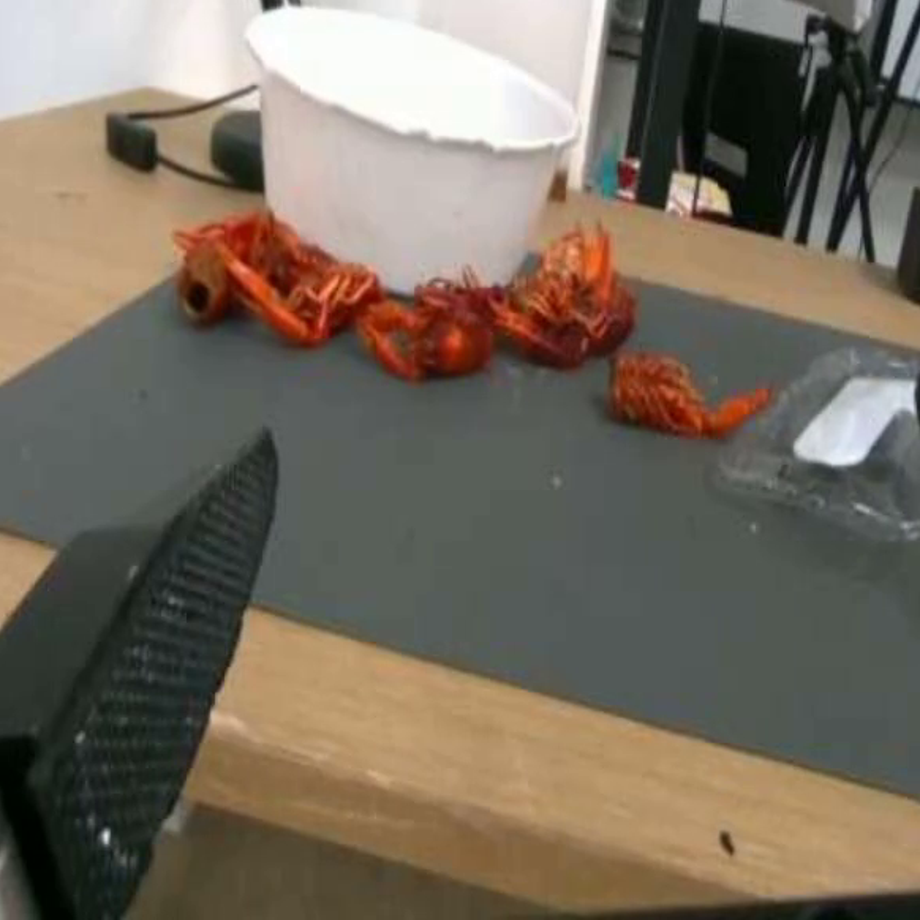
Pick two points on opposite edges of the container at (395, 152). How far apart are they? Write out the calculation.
True size ≈ 17.9 cm
Edges: (262, 98), (540, 212)
Size in the image = √((540 - 262)² + (212 - 98)²) = 300 px
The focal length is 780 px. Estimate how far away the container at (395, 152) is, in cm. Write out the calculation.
Distance = focal length × true size / size in the image = 780 × 17.9 / 300 = 46.5 cm
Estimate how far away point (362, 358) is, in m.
0.42
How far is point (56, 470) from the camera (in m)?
0.30
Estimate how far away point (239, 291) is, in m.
0.41
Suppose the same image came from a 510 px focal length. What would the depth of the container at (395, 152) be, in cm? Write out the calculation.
Distance = focal length × true size / size in the image = 510 × 17.9 / 300 = 30.4 cm
